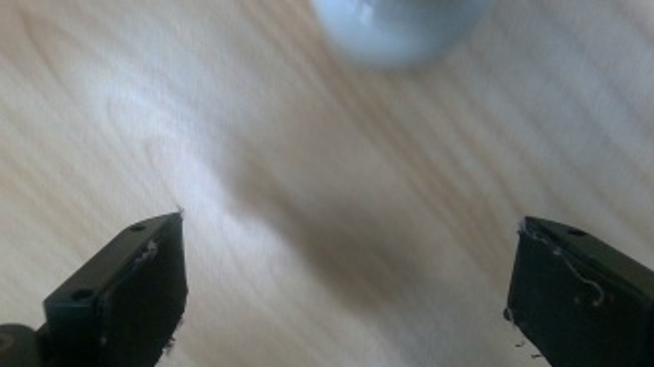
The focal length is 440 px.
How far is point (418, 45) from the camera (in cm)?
11.5
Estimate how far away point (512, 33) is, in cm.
11.2
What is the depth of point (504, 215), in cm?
12.7
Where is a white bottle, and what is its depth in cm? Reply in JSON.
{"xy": [392, 21], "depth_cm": 11.3}
